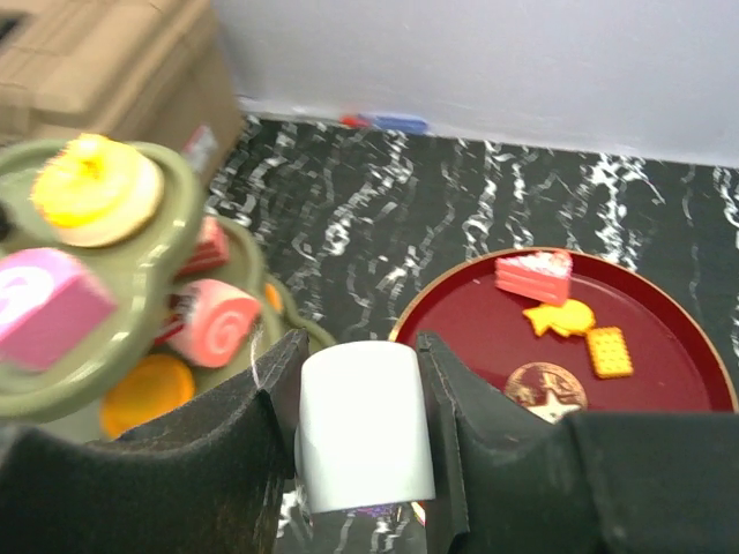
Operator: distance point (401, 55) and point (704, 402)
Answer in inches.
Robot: approximately 19.1 inches
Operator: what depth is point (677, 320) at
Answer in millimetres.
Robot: approximately 454 millimetres
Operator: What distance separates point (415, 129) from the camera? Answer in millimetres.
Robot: approximately 659 millimetres
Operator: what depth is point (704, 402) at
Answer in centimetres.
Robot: approximately 42.5 centimetres
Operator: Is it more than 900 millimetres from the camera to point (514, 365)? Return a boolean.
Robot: false
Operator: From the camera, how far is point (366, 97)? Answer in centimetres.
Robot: approximately 66.4 centimetres
